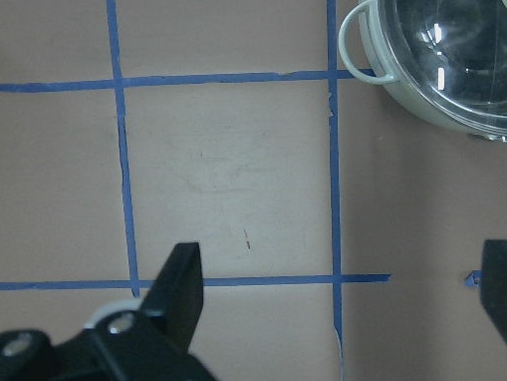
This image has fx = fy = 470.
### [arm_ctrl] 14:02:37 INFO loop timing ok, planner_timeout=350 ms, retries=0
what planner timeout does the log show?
350 ms

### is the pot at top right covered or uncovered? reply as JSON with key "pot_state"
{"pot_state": "covered"}

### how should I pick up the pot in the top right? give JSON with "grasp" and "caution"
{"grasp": "use the side loop handle, ideally with support on the opposite side", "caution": "keep it level and don't knock the glass"}

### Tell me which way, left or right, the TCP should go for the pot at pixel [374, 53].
Right, that's it.

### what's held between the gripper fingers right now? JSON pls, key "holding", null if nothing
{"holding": null}

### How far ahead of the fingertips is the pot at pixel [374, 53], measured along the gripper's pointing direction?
I'd say 276 mm.

